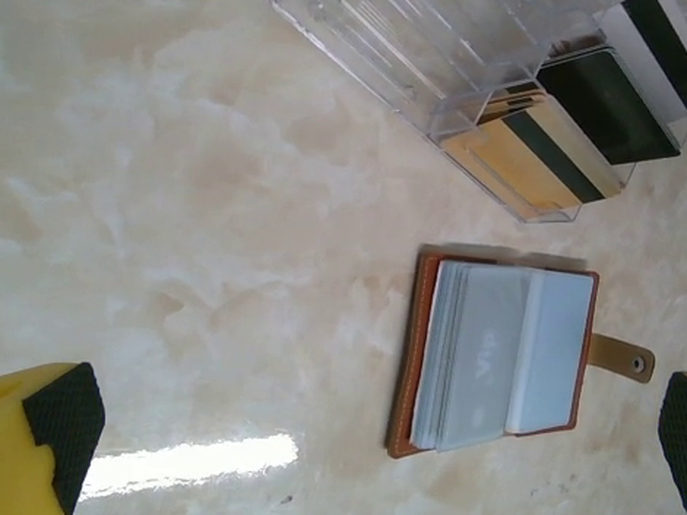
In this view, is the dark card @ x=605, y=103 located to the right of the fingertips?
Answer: Yes.
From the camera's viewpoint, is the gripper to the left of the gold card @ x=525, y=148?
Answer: Yes.
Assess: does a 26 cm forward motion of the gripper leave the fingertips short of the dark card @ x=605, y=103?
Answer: No.
